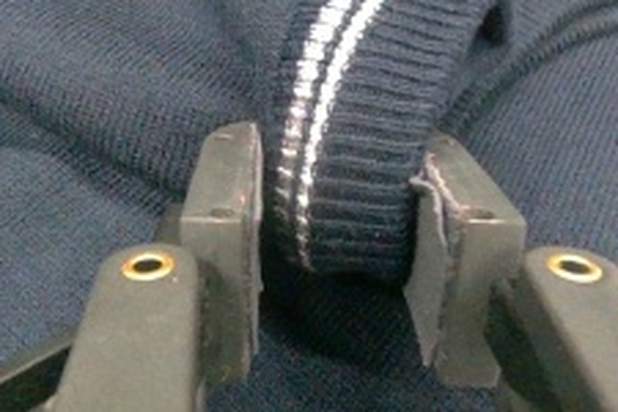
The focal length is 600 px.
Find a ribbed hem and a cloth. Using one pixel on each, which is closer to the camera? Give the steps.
Ribbed hem: at (341, 199), depth ≈ 9.0 cm
Cloth: at (4, 4), depth ≈ 14.1 cm
Depths: 9.0 < 14.1
Closer to the camera: ribbed hem
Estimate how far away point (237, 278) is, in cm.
7.6
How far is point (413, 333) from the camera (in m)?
0.099
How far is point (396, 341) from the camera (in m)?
0.099
